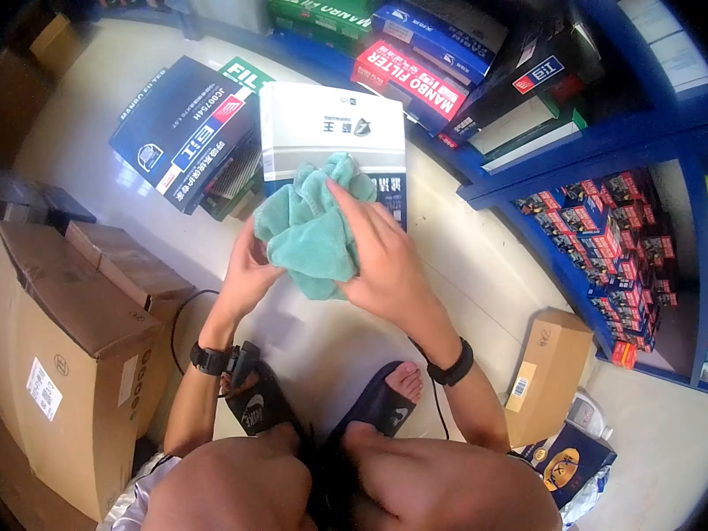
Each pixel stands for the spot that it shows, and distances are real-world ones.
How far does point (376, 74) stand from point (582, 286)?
28.29 inches

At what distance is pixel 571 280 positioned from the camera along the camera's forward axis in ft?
1.853

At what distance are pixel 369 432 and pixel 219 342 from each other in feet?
1.061

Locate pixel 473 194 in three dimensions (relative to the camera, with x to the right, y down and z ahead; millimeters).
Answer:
(264, -158, 549)

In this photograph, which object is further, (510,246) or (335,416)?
(510,246)

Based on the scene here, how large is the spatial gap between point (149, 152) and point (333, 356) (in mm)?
511

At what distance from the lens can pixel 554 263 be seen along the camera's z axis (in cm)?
57.1

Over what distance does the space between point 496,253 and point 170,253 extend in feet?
2.427

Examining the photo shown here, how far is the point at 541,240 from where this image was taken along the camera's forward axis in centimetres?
53.8

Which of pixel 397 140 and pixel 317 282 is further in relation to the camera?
pixel 397 140

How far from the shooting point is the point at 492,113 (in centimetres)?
32.4

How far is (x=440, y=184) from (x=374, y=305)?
416 mm

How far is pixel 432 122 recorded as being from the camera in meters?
0.407

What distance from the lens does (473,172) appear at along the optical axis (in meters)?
0.498

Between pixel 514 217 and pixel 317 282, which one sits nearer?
pixel 317 282

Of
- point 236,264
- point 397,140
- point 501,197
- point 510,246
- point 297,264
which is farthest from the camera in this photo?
point 510,246

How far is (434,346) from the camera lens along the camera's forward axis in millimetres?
287

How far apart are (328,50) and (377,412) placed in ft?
2.442

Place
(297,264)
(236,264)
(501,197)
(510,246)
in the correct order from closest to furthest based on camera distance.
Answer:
(297,264) < (236,264) < (501,197) < (510,246)

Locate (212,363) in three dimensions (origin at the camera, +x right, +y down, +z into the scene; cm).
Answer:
(-18.2, 12.5, 30.0)

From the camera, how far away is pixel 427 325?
279 millimetres

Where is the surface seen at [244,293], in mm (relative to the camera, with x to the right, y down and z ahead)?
(-131, 33, 308)

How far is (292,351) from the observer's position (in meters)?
0.524
